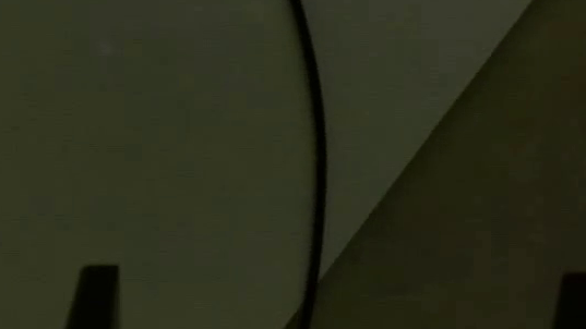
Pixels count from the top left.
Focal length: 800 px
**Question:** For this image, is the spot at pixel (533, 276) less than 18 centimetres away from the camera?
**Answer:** No

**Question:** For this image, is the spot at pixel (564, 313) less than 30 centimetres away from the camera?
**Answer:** Yes

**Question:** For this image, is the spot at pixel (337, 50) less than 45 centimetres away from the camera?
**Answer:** Yes

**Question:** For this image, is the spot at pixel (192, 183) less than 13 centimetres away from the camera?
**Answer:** No

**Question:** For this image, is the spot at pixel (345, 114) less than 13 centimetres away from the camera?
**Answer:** No

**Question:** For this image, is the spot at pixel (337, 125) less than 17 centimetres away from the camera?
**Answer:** No

